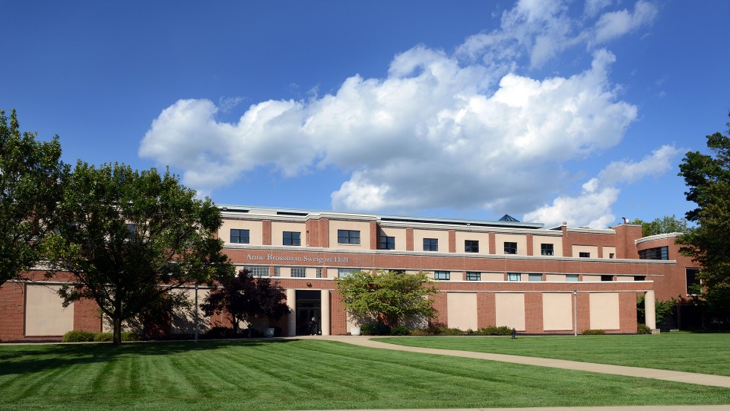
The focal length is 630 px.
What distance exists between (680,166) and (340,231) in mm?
43697

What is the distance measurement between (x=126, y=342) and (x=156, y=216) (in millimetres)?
12978

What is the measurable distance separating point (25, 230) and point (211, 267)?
14294 mm

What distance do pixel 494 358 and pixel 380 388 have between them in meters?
11.6

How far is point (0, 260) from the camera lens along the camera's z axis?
2848 cm

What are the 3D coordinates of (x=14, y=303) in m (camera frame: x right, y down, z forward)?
(-26.75, 7.45, 48.38)

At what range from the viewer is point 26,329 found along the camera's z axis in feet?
160

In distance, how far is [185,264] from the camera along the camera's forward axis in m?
41.8

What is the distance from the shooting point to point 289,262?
59.3m

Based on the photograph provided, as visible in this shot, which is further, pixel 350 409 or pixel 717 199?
pixel 717 199

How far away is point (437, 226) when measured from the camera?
72438 mm

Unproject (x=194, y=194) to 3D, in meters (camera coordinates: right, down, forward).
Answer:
(-11.48, -0.74, 42.69)

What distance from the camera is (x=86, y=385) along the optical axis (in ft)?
67.6

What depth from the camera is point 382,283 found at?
190ft

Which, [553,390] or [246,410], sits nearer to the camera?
[246,410]

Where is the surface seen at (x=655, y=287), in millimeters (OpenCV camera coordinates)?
(34778, 9774, 75875)

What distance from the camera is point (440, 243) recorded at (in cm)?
7238

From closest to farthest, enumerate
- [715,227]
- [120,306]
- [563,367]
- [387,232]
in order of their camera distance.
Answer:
1. [563,367]
2. [120,306]
3. [715,227]
4. [387,232]

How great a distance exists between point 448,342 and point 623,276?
1632 inches

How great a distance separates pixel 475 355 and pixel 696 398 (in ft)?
51.3

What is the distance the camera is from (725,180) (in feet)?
225

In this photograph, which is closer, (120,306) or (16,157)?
(16,157)

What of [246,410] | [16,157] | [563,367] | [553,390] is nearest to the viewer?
[246,410]
